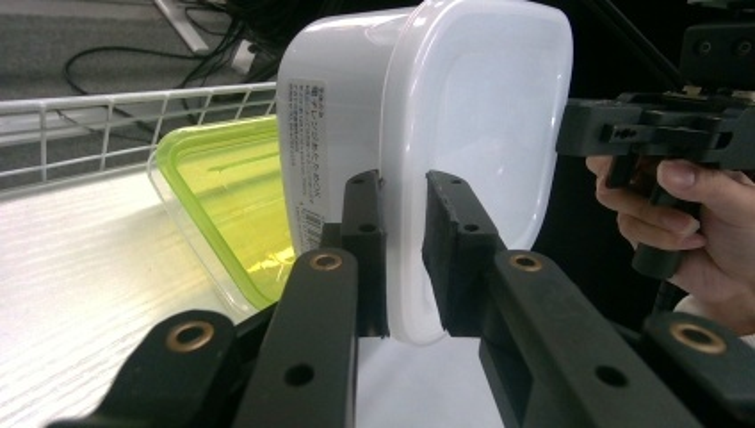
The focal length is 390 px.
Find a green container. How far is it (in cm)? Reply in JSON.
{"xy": [216, 161], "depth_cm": 20.5}
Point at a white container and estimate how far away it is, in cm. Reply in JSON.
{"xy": [422, 88], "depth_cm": 10.7}
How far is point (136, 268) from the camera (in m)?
0.188
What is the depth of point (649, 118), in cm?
18.2
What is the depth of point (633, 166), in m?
0.214
